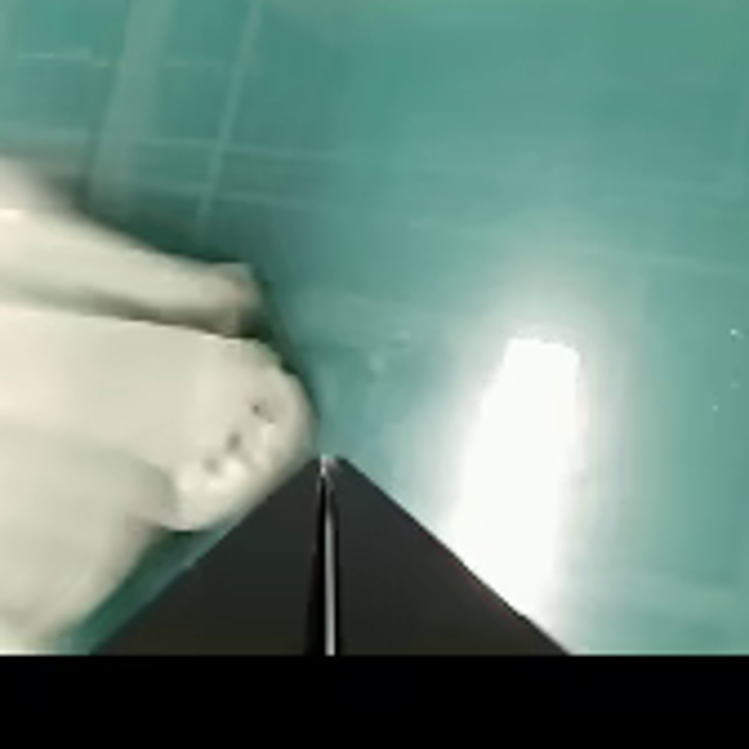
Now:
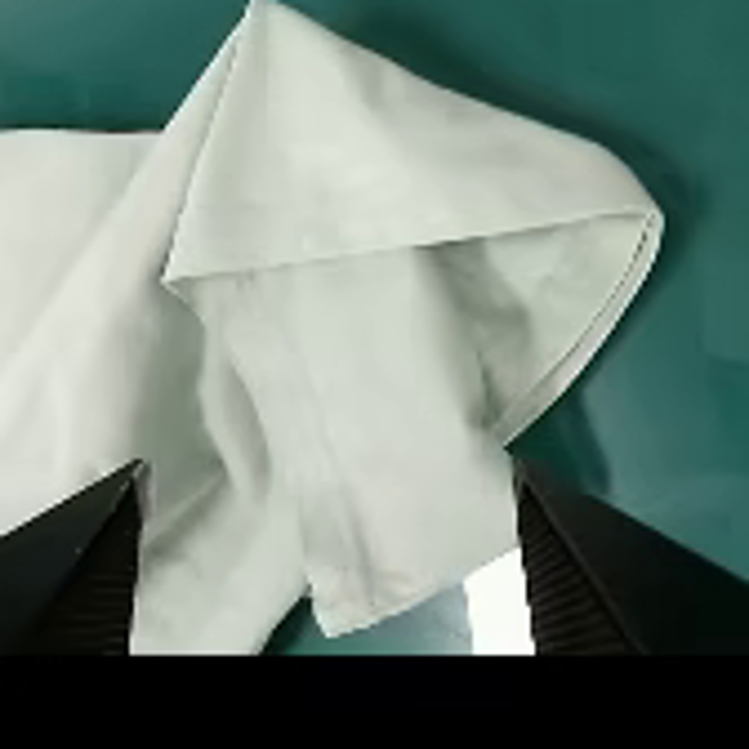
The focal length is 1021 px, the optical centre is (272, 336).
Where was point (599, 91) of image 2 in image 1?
out of view
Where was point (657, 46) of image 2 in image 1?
out of view
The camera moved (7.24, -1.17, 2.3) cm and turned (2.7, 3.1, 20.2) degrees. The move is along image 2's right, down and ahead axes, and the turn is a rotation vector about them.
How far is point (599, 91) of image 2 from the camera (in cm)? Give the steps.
In image 1: out of view, so can't triangulate
Depth by eye ≈ 34.5 cm
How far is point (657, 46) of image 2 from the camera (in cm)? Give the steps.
In image 1: out of view, so can't triangulate
Depth by eye ≈ 33.6 cm
